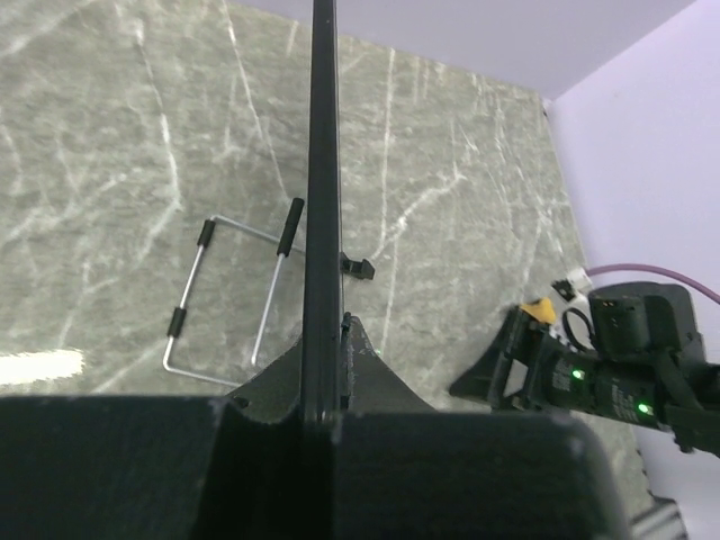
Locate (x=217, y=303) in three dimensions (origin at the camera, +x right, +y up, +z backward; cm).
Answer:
(-13.2, -2.8, -41.2)

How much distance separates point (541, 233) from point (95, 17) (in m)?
0.633

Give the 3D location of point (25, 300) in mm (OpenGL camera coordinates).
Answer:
(-259, -22, -339)

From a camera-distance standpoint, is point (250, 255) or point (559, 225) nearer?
point (250, 255)

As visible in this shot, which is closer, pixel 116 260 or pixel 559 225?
pixel 116 260

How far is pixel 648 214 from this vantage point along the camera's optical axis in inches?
27.34

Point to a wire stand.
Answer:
(228, 295)

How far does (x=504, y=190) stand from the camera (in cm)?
67.1

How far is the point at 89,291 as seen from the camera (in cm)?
36.2

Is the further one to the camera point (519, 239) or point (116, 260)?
point (519, 239)

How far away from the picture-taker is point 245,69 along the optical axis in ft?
1.632

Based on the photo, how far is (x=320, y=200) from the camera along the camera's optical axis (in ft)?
0.272

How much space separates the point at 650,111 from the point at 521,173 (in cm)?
22.2

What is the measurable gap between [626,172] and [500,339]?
459 millimetres

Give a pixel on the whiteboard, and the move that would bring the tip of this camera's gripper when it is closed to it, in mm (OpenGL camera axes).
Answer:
(323, 191), offset (-1, 33, 65)

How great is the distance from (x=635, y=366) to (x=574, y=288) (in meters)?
0.116

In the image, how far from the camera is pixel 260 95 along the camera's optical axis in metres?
0.497

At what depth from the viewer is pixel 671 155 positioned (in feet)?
2.179

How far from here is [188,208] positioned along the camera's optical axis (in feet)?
1.385
